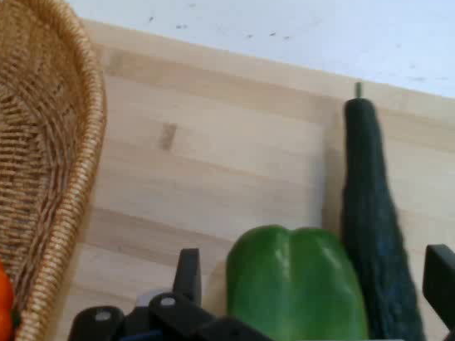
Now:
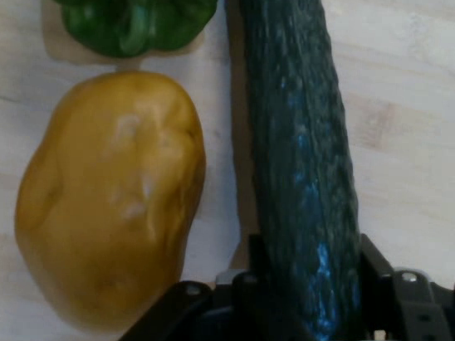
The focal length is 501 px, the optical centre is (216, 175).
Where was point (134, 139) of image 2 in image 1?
out of view
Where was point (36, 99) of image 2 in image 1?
out of view
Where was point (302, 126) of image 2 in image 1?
out of view
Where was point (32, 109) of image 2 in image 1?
out of view
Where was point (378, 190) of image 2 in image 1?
out of view
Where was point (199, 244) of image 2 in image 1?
out of view
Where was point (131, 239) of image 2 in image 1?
out of view
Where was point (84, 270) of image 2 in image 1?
out of view
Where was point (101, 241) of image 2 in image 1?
out of view
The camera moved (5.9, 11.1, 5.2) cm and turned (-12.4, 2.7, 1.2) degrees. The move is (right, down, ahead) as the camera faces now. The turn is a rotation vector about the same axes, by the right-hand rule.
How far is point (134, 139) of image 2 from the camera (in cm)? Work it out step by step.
Match in image 1: out of view, so can't triangulate
Depth by eye ≈ 16.2 cm
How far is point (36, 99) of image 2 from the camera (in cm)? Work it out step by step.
Match in image 1: out of view, so can't triangulate
Depth by eye ≈ 21.8 cm
